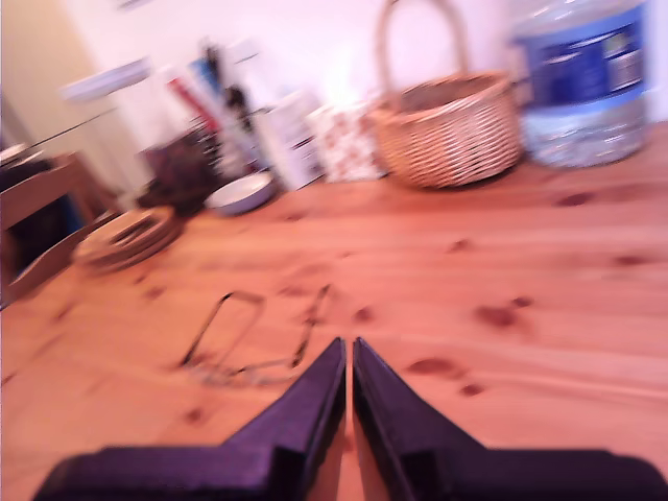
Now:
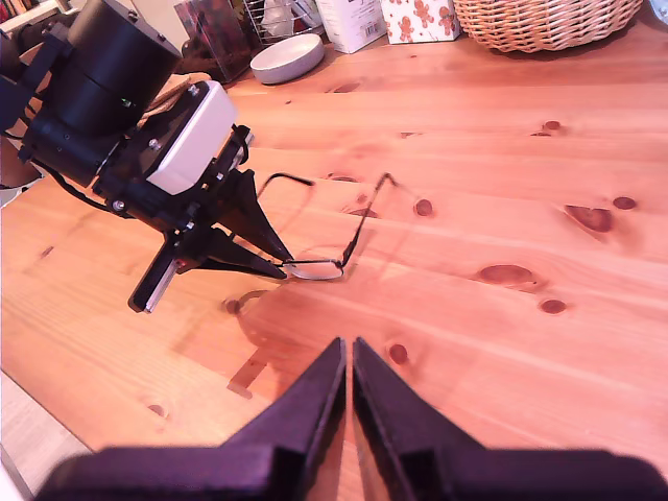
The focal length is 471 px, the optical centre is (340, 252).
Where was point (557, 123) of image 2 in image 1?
[466, 242]
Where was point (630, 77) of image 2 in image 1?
[519, 204]
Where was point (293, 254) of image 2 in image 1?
[249, 362]
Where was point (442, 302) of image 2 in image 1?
hidden
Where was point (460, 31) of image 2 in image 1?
[385, 171]
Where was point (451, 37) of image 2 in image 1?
[378, 175]
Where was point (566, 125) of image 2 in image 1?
[472, 243]
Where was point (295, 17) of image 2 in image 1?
[250, 161]
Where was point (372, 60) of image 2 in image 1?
[314, 194]
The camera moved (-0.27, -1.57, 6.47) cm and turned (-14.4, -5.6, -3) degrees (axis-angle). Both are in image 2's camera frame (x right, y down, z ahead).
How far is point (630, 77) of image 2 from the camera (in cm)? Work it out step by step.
Same point in image 1: (519, 204)
Lens distortion: small
Corrected for the turn = (519, 204) rotated by (14.4, 5.6, 3) degrees = (593, 85)
Parallax in x = 593 - 630 = -37 px
Pixels from centre = 593 - 340 = 253 px
Depth = (focal length × move right - pixels from centre × move ahead) / parallax = (471 × (-0.27) - 253 × 6.47) / (-37) = (-127.17 - 1636.91) / (-37) = -1764.08 / (-37) = 47.7 cm
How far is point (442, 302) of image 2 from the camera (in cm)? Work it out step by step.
Same point in image 1: hidden, so can't triangulate
Depth by eye ≈ 33.8 cm
